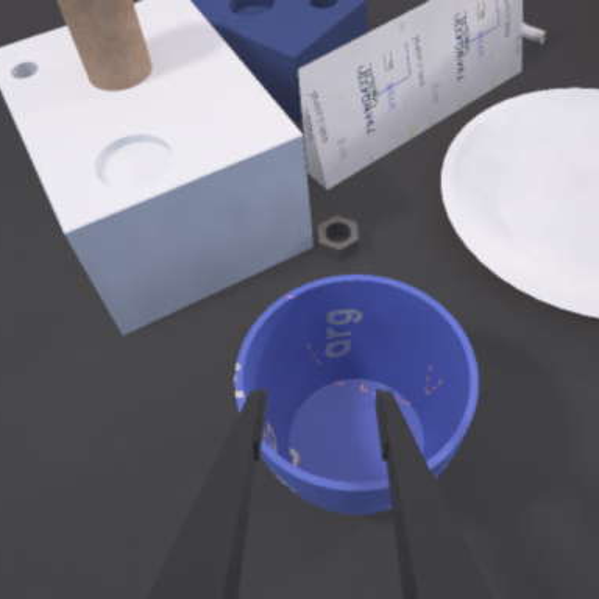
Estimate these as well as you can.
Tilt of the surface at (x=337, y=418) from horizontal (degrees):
0 degrees
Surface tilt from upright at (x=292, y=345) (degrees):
9 degrees
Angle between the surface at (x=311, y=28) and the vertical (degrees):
89 degrees
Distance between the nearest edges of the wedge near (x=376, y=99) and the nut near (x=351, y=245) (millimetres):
24 mm
